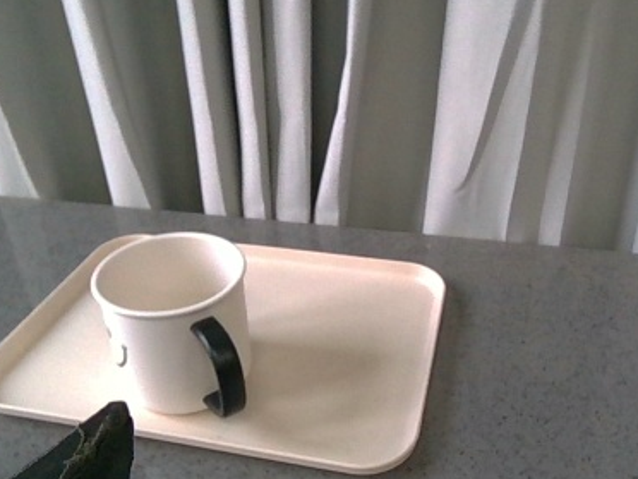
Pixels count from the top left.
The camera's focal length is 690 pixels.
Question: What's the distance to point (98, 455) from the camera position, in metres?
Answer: 0.09

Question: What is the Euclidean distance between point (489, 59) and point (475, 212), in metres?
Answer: 0.15

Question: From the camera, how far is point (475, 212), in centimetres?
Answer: 62

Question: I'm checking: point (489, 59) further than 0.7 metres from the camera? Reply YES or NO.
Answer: NO.

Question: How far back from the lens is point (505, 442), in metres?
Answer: 0.41

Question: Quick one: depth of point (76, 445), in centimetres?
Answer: 9

